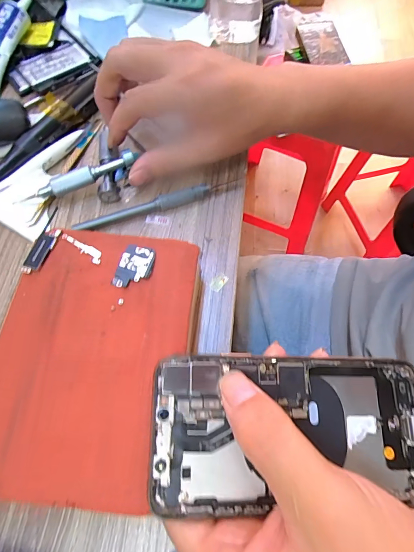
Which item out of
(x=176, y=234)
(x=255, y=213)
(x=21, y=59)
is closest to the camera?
(x=176, y=234)

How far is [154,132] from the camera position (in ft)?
1.090

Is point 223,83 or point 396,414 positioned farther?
point 223,83

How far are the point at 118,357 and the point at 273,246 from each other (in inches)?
39.34

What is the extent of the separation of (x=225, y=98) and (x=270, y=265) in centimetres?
23.7

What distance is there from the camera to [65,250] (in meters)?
0.235

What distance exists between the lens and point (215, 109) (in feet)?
0.837

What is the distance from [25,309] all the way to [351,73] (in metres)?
0.334

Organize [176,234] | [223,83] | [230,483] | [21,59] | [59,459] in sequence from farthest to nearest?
[21,59], [176,234], [223,83], [59,459], [230,483]

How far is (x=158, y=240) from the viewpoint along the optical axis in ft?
0.781

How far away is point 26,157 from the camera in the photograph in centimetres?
30.5

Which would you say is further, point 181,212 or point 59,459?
point 181,212

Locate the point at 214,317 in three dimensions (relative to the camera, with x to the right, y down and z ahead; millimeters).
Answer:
(6, 31, 257)

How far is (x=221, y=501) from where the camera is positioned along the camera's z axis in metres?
0.155

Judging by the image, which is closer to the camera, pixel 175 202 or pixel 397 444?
pixel 397 444

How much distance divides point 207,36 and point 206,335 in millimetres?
357

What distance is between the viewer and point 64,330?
0.693ft

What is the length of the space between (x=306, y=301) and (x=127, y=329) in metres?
0.261

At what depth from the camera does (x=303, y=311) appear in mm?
410

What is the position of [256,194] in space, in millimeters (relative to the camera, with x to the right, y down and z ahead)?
(175, -290, 1214)

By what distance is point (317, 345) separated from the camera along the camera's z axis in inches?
15.44

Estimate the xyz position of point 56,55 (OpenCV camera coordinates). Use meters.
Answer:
(-0.167, -0.245, 0.381)

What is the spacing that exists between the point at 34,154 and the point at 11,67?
0.146m
